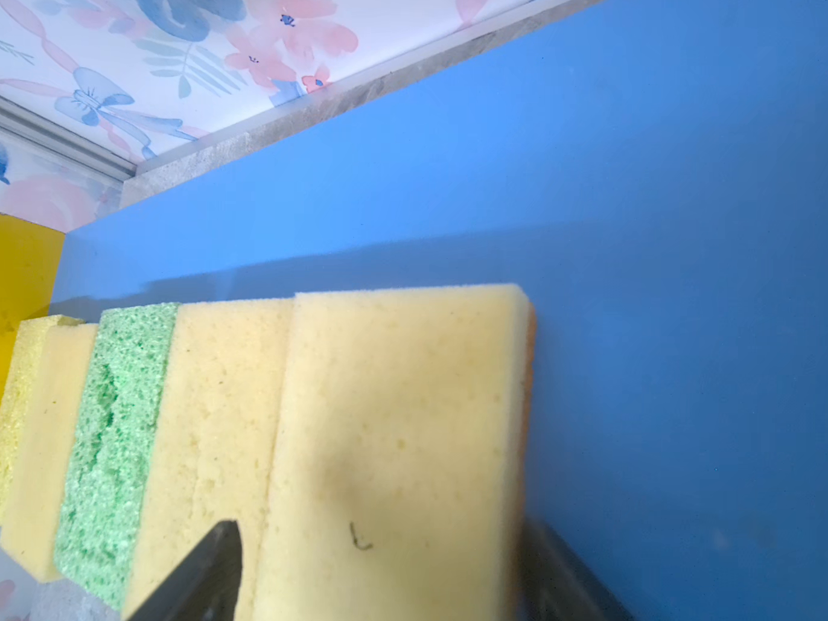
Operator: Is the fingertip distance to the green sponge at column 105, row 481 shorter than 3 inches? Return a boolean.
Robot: False
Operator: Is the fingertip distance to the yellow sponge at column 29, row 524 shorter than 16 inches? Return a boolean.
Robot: True
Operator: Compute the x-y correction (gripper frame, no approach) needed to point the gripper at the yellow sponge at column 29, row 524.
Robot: Left by 6.9 inches, then down by 3.8 inches
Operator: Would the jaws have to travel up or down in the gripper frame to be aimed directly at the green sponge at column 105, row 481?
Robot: Down
